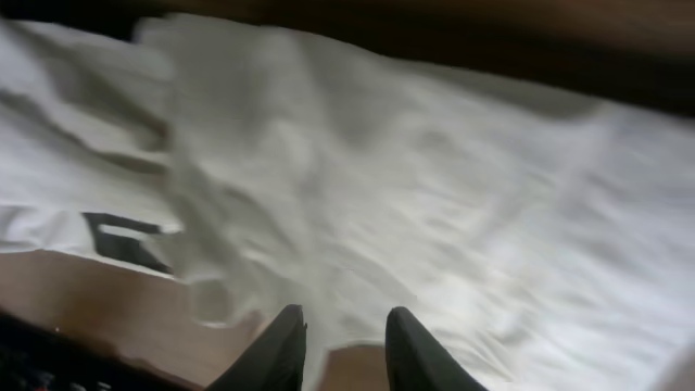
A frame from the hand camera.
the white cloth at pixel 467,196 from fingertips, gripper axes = right 5.7 centimetres, up 0.3 centimetres, forward 7.7 centimetres
